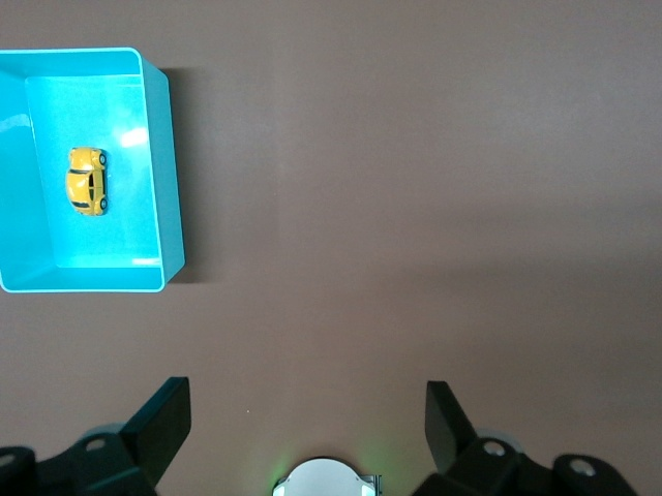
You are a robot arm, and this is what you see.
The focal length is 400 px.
Prompt: Would you say the surface at [569, 431] lies more than 540 mm from where the camera is? Write 1 for yes and 0 for no.
Response: 1

Prompt: Would you say the surface at [559, 163] lies more than 1000 mm from where the camera is? Write 1 for yes and 0 for no.
Response: 0

Prompt: Would you say the surface at [615, 58] lies more than 400 mm from where the camera is? Write 1 for yes and 0 for no.
Response: 1

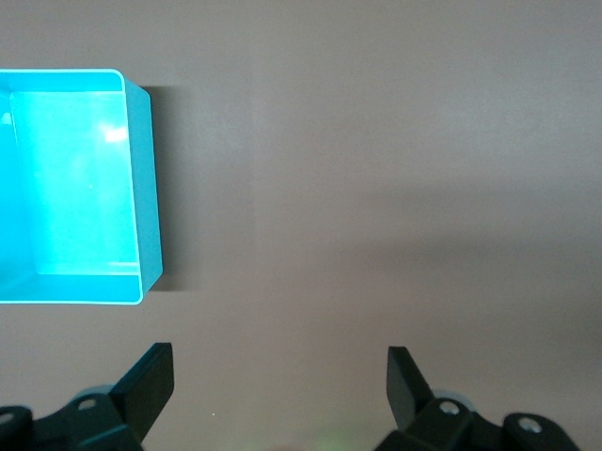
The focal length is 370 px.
Prompt: Would you say the surface at [119, 116] lies more than 800 mm from where the camera is? Write 1 for yes and 0 for no.
Response: 0

Prompt: Would you say the surface at [347, 320] lies more than 400 mm from where the camera is? Write 1 for yes and 0 for no.
Response: 1

Prompt: Would you say the surface at [39, 127] lies more than 1000 mm from where the camera is? Write 1 for yes and 0 for no.
Response: 0

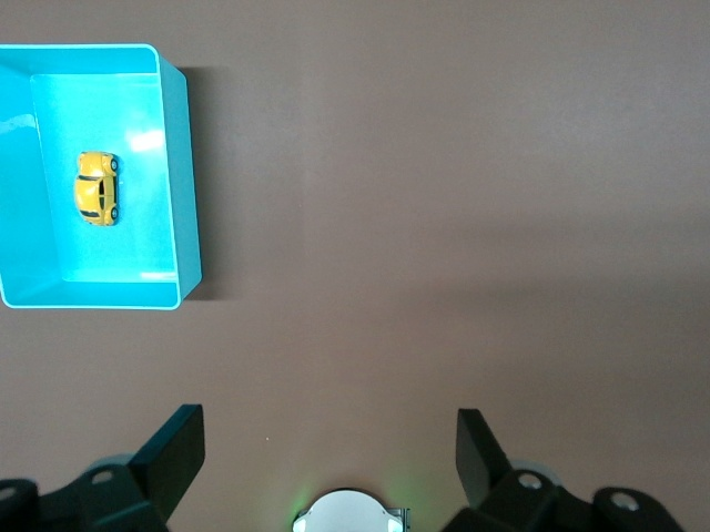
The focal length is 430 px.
Prompt: Would you say the surface at [108, 233] lies more than 300 mm from where the camera is? Write 1 for yes and 0 for no.
Response: 1

Prompt: Would you say the surface at [199, 204] lies more than 300 mm from where the camera is? Write 1 for yes and 0 for no.
Response: 1

Prompt: Would you say the surface at [537, 325] lies more than 1500 mm from where the camera is? Write 1 for yes and 0 for no.
Response: 0

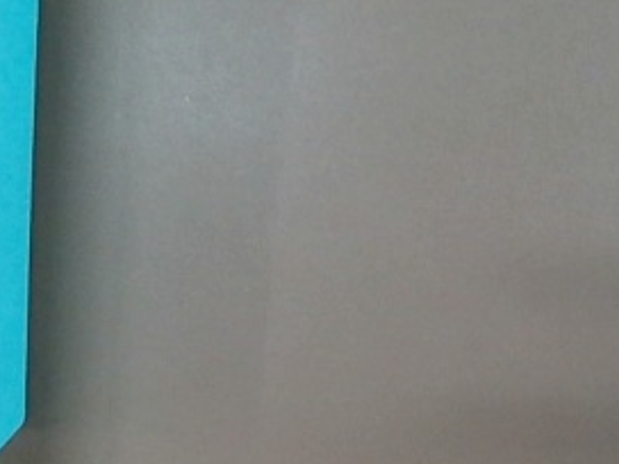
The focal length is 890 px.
Prompt: Would you say the surface at [292, 58] lies more than 300 mm from where the camera is? Write 1 for yes and 0 for no.
Response: 1

Prompt: Would you say the surface at [415, 458] lies more than 350 mm from where the camera is? Write 1 for yes and 0 for no.
Response: 1

Prompt: Would you say the surface at [155, 317] lies more than 1000 mm from where the camera is? Write 1 for yes and 0 for no.
Response: 0

